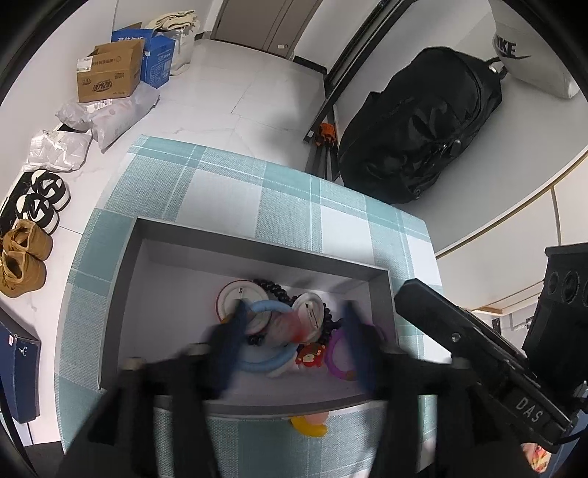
* **point-to-point distance the point at (190, 311)–the point at (459, 141) (centimeters):** 48.3
* **estimated depth of the point at (190, 311) (centimeters):** 15.1
* **larger camera distance the yellow charm near (309, 428) or the point at (422, 296):** yellow charm near (309, 428)
* **closer to viewer the point at (185, 91) vs the point at (194, 153):** point at (194, 153)
* **sensor-to-point at (190, 377) distance (centimeters):** 6.1
